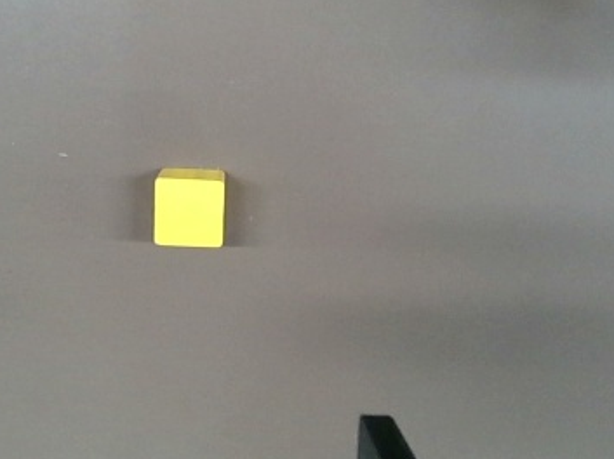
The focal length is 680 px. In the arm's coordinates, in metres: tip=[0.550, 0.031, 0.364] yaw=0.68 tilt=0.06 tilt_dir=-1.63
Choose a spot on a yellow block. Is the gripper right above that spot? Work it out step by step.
Yellow block: at (190, 209)
Going straight down, the gripper lands at: (209, 200)
Error right in the picture ≈ -0.013 m
Error up in the picture ≈ -0.006 m
Picture right, in the arm's axes = (cos(yaw), sin(yaw)) = (cos(0.68), sin(0.68)) = (0.778, 0.629)
Picture up, in the arm's axes = (-sin(yaw), cos(yaw)) = (-0.629, 0.778)
Move = error right × picture right + error up × picture up = -0.013 × (0.778, 0.629) + (-0.006) × (-0.629, 0.778) = (-0.006, -0.013) m
Goal = tip + move = (0.550, 0.031) + (-0.006, -0.013) = (0.544, 0.018) m
Length of the move = √((-0.006)² + (-0.013)²) = 0.014 m
Lined up (within 0.02 m)? 0.014 < 0.02, so yes
